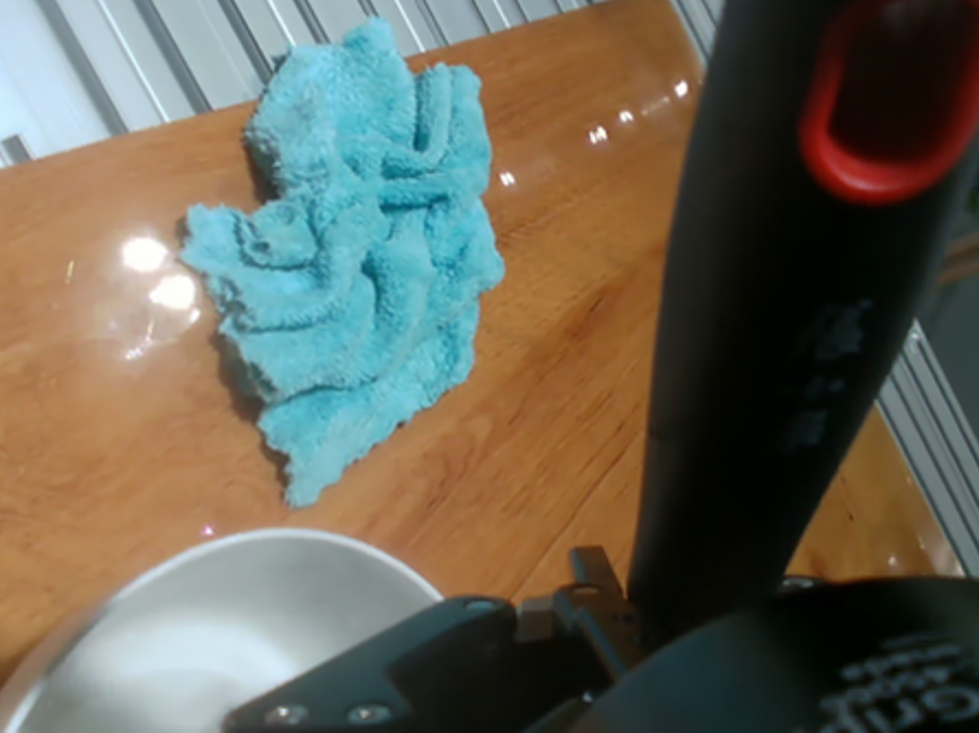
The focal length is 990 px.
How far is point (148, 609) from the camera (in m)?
0.297
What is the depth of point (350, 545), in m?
0.310
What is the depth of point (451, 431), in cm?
47.6
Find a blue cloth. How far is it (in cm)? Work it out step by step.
Position in the image: (350, 273)
Opposite edges: (285, 65), (431, 401)
Span in pixels = √((431 - 285)² + (401 - 65)²) = 366 px
Real span ≈ 16.8 cm
Distance = focal length · real span / span in pixels = 990 · 16.8 / 366 = 45.4 cm
